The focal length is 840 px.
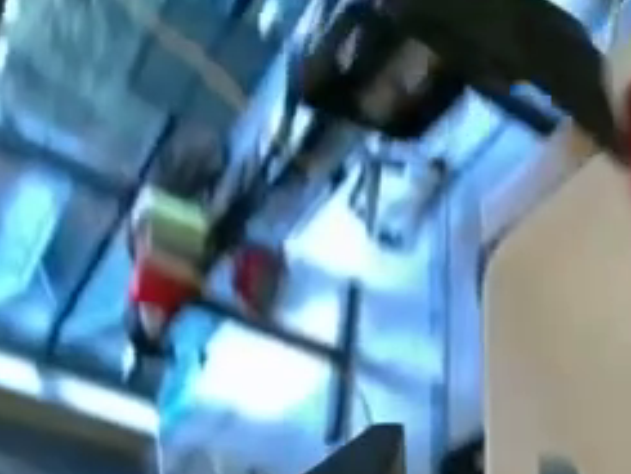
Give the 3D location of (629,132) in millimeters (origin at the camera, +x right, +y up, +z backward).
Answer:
(68, 23, -176)

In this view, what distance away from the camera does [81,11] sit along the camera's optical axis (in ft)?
12.635

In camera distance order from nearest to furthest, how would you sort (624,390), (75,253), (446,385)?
(624,390) → (446,385) → (75,253)

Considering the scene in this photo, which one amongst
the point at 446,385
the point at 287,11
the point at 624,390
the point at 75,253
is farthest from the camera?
the point at 75,253

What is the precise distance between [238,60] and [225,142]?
32.09 inches

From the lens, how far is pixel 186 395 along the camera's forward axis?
533.7 centimetres

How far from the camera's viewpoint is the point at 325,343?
3.585 m

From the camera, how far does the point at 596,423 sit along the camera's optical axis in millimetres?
377

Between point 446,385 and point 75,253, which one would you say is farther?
point 75,253

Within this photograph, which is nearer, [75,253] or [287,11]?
[287,11]

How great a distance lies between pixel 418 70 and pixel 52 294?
4.809 m

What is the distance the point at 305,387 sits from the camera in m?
3.797

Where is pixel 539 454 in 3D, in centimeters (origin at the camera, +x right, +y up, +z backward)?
(9.9, -9.6, -35.3)

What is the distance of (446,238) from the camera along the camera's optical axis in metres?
3.195

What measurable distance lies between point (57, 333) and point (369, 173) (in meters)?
2.150

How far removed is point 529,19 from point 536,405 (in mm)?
207

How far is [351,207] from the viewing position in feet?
13.422

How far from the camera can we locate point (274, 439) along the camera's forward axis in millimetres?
3857

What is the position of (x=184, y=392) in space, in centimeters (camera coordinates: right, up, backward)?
(-80.1, -98.1, -534.3)

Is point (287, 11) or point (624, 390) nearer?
point (624, 390)

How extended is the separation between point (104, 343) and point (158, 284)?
7.990ft

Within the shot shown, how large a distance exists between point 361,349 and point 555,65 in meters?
3.279

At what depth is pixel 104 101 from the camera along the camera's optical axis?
409.8cm
